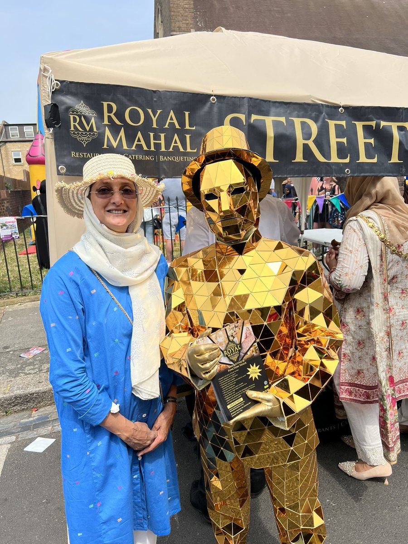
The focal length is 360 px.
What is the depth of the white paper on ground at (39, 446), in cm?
308.2
